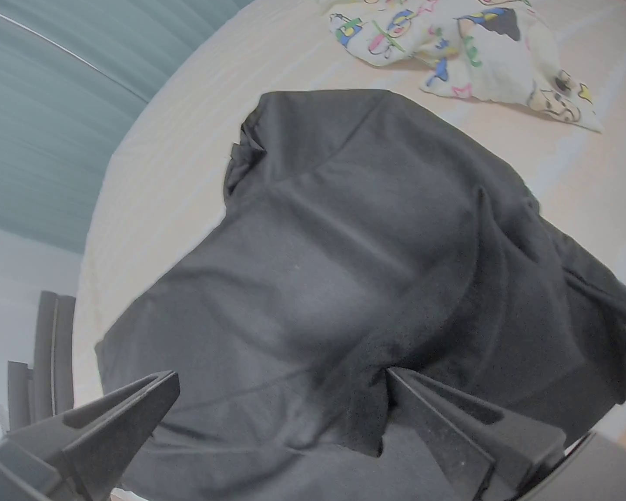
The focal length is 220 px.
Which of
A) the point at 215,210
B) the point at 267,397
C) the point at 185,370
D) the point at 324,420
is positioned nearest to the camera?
the point at 324,420

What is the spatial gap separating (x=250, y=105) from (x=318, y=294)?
0.276 meters

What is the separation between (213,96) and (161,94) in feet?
2.250

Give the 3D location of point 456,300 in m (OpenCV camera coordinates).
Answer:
(0.076, 0.025, 0.109)

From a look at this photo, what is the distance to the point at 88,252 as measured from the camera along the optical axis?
0.570 metres

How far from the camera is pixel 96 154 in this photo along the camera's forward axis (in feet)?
3.528

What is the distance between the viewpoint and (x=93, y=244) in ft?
1.782

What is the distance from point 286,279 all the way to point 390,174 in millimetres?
104

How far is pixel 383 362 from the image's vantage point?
10.7cm

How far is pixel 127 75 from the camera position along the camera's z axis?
853mm

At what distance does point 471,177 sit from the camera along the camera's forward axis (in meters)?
0.121

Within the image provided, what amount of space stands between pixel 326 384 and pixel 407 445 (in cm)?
5.7

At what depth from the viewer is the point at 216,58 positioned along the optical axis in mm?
475

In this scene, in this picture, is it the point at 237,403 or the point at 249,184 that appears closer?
the point at 237,403

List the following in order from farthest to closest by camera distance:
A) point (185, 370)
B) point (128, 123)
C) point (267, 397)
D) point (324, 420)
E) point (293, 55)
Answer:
point (128, 123), point (293, 55), point (185, 370), point (267, 397), point (324, 420)

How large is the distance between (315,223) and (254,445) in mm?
167

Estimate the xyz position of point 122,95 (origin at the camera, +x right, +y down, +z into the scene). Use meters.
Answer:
(-1.116, -0.988, 0.921)

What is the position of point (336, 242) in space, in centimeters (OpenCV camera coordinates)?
(1.6, -0.5, 15.3)

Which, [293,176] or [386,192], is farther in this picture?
[293,176]

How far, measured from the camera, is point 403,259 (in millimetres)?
130

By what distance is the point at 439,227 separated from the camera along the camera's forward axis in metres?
0.127

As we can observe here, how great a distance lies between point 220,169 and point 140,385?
254 millimetres

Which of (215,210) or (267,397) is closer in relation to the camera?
(267,397)
